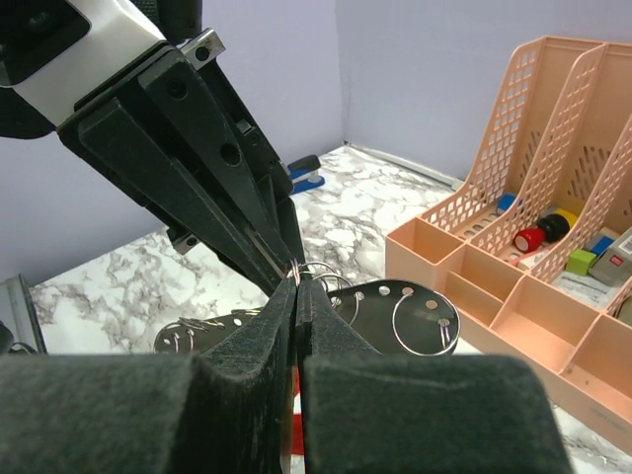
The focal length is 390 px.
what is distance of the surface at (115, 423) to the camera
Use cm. approximately 3.0 centimetres
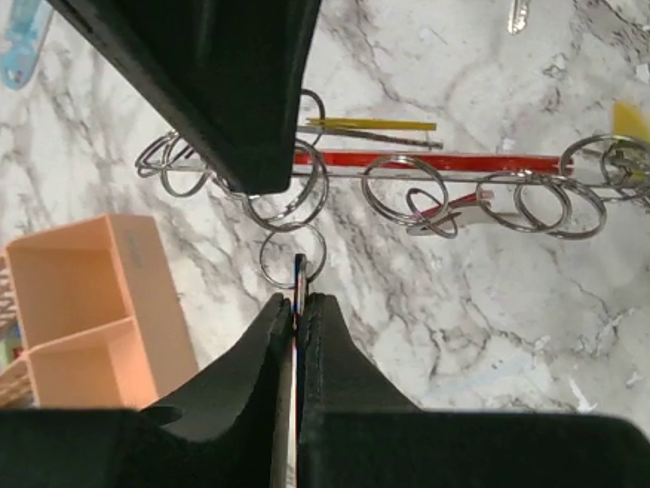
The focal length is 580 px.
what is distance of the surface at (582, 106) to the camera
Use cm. approximately 27.4 centimetres
